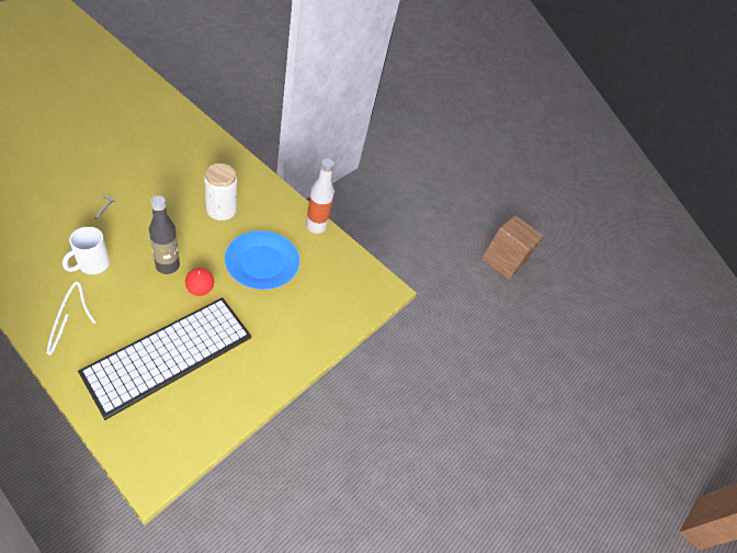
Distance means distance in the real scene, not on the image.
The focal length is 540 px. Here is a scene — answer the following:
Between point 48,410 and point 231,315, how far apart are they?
38.85 inches

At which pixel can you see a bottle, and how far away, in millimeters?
(163, 238), 1207 millimeters

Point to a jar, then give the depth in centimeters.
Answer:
(220, 191), 135.8 centimeters

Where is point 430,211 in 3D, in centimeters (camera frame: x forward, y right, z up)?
(272.2, 30.4, 32.6)

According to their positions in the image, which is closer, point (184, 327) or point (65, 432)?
point (184, 327)

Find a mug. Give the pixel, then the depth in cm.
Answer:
[88,258], 121.9 cm

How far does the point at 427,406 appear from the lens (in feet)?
6.814

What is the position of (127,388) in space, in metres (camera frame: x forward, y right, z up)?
(1.103, -0.510, -0.238)

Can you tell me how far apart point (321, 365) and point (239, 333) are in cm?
20.7

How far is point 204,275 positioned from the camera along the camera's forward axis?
1.258 m

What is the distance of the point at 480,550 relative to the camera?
1.808 m

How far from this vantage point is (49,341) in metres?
1.138

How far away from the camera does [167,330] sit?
1202mm

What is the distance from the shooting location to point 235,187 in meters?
1.384

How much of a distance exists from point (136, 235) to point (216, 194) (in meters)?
0.236

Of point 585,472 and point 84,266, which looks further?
point 585,472

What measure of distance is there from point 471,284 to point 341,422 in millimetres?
912

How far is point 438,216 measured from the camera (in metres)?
2.709

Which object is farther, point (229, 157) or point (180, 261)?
point (229, 157)

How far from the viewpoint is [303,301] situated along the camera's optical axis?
1.348 m
